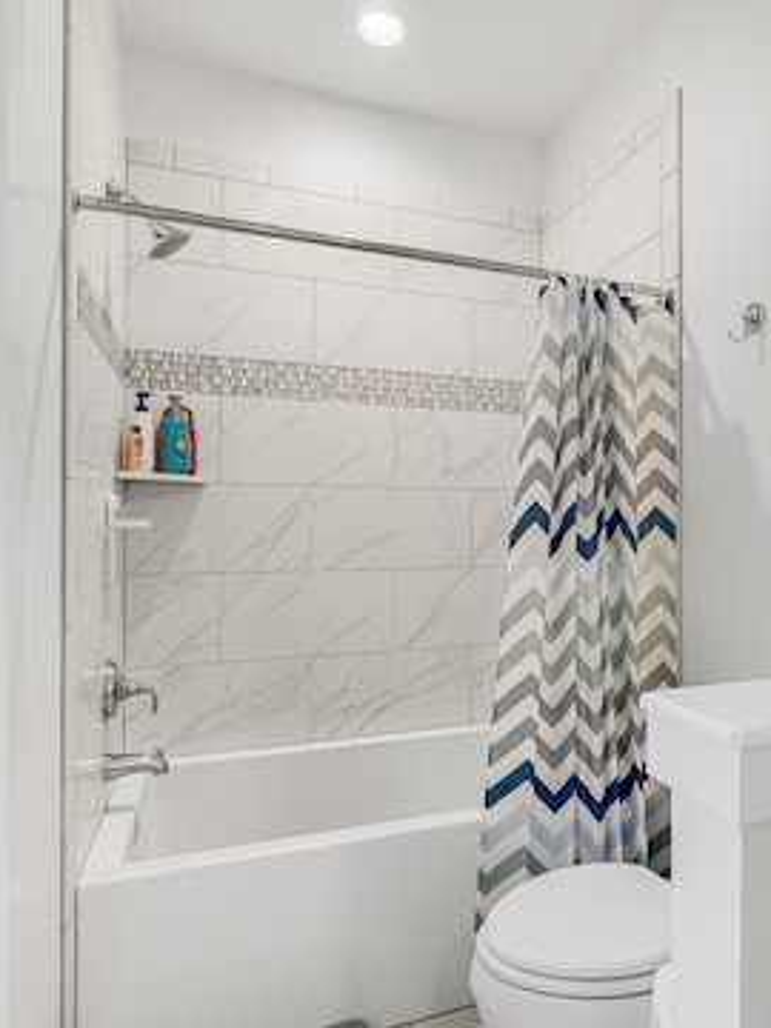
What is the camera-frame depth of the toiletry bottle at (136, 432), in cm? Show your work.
Edge pixels: (139, 390), (138, 474)
True size parallel to the image plane ≈ 24.5 cm
Size in the image = sqrt((139 - 138)^2 + (474 - 390)^2) = 84 px
Focal length ≈ 730 px
Depth = focal length * true size / size in the image = 730 * 24.5 / 84 = 212.9 cm
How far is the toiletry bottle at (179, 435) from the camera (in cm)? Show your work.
Edge pixels: (177, 394), (177, 475)
True size parallel to the image plane ≈ 24.3 cm
Size in the image = 475 - 394 = 81 px
Depth = focal length * true size / size in the image = 730 * 24.3 / 81 = 219.0 cm
